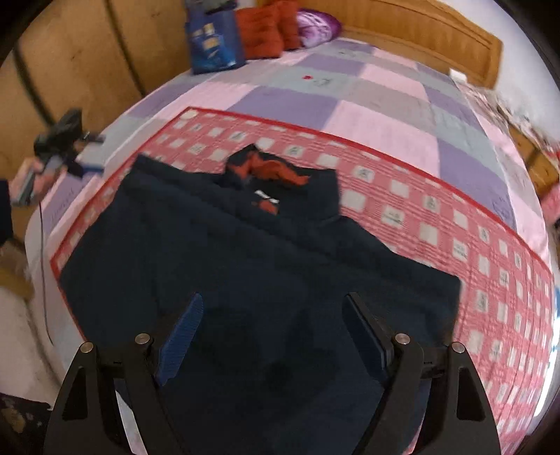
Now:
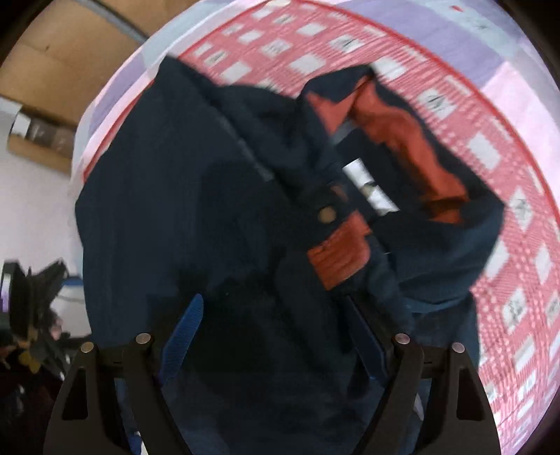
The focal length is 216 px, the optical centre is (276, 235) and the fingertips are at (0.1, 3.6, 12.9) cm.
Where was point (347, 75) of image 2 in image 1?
[243, 151]
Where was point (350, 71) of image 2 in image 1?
[244, 149]
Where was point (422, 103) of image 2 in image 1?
[286, 154]
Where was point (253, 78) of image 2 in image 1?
[189, 169]
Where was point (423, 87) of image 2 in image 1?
[285, 146]
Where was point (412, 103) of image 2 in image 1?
[280, 156]
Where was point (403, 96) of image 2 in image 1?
[275, 155]
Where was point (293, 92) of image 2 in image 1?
[215, 172]
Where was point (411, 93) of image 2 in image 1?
[279, 152]
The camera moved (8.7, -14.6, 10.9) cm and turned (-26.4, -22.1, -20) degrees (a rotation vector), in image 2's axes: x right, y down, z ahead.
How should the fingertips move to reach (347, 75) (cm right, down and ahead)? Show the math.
Match in image 1: (243, 151)
Lens distortion: too large to triangulate
Depth ≈ 14.2 cm
Right of the camera ≈ 6.2 cm
Down from the camera ≈ -14.0 cm
From the fingertips = (right, down, depth) − fingertips = (6.2, -14.0, 14.2) − (0.1, 3.6, 12.9) = (6.1, -17.6, 1.3) cm
Would the fingertips close on that exact spot? no
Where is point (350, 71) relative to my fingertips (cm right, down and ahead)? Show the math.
Match in image 1: (244, 149)
Lens distortion: too large to triangulate
Depth ≈ 14.2 cm
Right of the camera ≈ 6.6 cm
Down from the camera ≈ -14.6 cm
From the fingertips = (right, down, depth) − fingertips = (6.6, -14.6, 14.2) − (0.1, 3.6, 12.9) = (6.5, -18.2, 1.3) cm
Would the fingertips close on that exact spot? no
